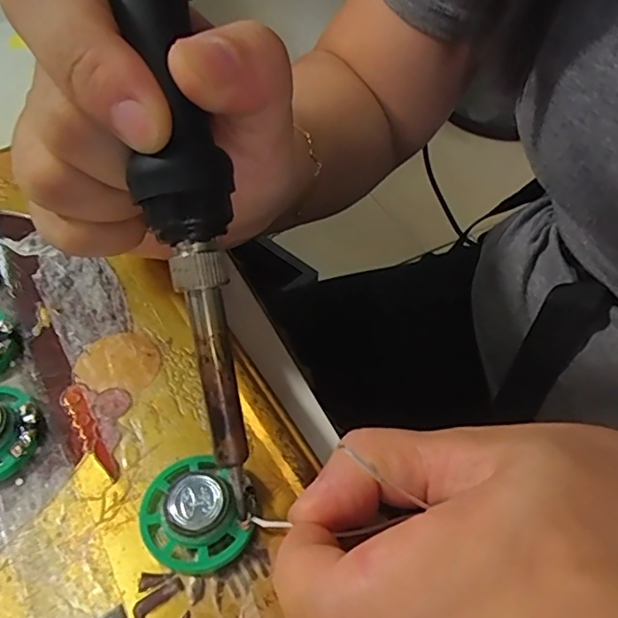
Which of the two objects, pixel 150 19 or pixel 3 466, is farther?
pixel 3 466

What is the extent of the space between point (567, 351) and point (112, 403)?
23.7cm

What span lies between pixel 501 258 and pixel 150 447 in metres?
0.28

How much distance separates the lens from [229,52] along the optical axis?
4.59 inches

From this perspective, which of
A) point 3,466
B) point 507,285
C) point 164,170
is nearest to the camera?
point 164,170

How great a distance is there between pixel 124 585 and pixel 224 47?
0.12m

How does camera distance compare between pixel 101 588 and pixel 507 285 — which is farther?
pixel 507 285

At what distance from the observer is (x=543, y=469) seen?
10.2cm

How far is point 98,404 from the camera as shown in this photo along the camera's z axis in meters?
0.16

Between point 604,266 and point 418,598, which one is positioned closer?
point 418,598

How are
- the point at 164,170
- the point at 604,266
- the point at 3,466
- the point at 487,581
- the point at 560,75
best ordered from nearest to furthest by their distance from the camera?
1. the point at 487,581
2. the point at 164,170
3. the point at 3,466
4. the point at 560,75
5. the point at 604,266

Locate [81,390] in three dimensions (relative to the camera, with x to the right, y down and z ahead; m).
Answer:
(-0.066, 0.024, 0.161)

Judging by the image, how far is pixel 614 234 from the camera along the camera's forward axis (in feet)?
0.72

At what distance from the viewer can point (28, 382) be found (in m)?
0.16

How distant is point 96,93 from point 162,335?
85mm

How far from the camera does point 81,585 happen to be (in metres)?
0.13

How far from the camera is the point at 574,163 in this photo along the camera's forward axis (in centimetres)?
21.9

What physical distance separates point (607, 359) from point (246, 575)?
22.9 cm

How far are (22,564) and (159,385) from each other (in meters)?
0.06

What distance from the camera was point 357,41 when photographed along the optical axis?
1.033 feet

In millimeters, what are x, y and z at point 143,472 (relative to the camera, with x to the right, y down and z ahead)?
(-43, 43, 147)

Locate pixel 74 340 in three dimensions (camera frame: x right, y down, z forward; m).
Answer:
(-0.073, 0.010, 0.173)

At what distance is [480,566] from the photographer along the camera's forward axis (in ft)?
0.29
